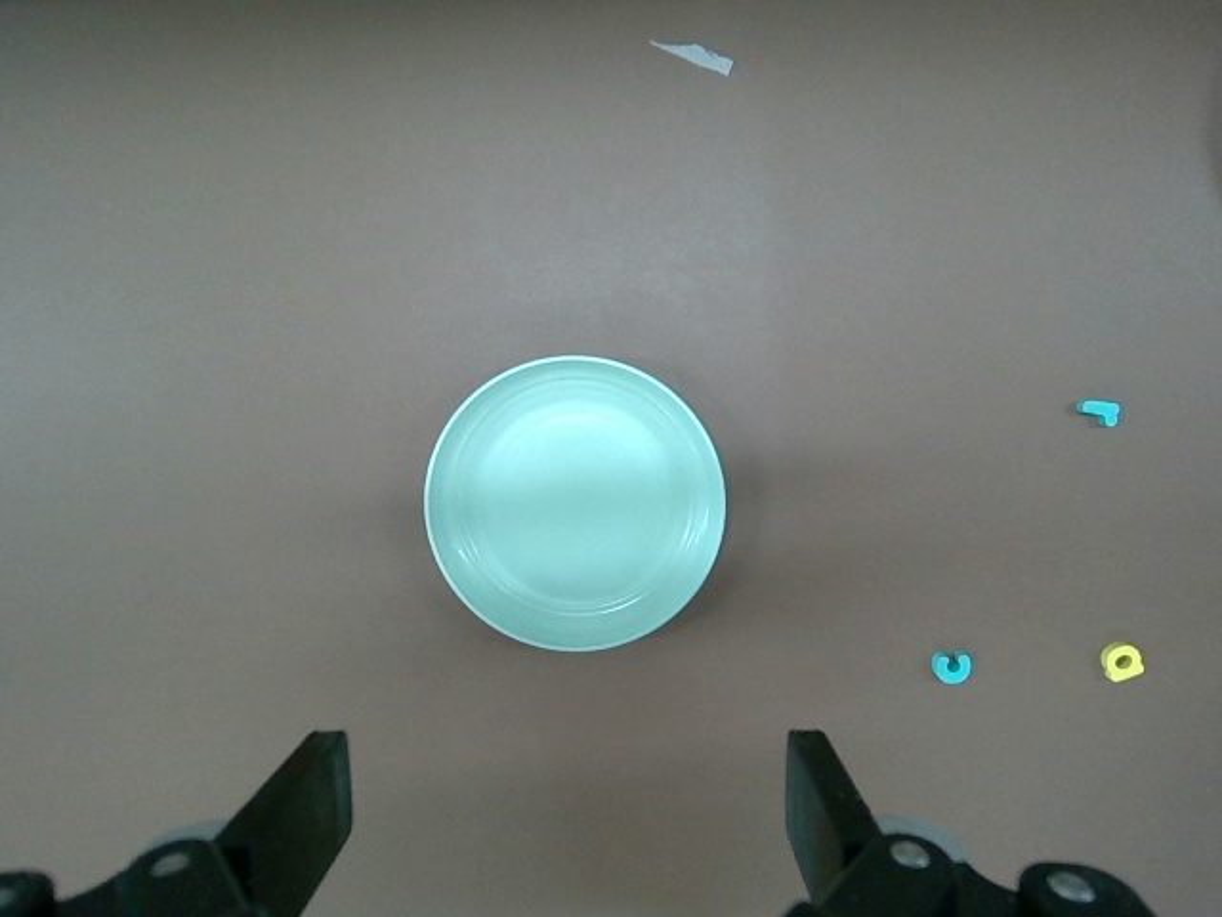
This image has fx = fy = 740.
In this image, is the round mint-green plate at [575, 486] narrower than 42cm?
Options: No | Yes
Yes

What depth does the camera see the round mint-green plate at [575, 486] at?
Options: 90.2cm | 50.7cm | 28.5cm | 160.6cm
50.7cm

